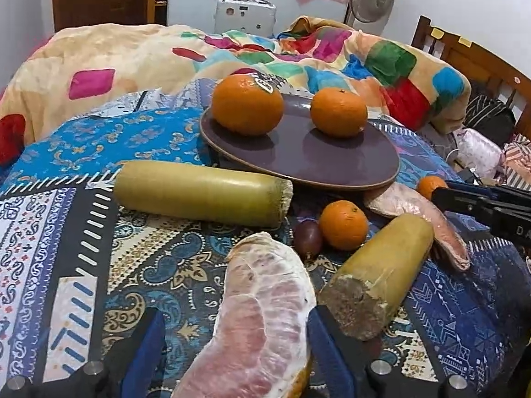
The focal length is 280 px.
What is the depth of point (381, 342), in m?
0.14
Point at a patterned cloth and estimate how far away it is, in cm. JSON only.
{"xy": [88, 66], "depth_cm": 44.9}
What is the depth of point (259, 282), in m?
0.12
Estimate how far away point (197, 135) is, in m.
0.26
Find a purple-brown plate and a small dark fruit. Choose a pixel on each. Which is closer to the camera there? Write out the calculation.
Purple-brown plate: pixel (297, 153), depth ~ 24.5 cm
Small dark fruit: pixel (307, 233), depth ~ 17.1 cm
Compare the depths: 17.1 < 24.5
Closer: small dark fruit
